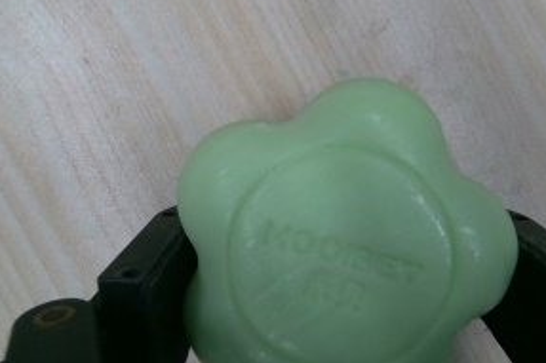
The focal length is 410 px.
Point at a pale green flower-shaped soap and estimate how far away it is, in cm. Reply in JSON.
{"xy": [356, 246], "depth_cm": 6.8}
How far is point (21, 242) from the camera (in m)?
0.104
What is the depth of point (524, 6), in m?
0.103
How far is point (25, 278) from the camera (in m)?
0.104
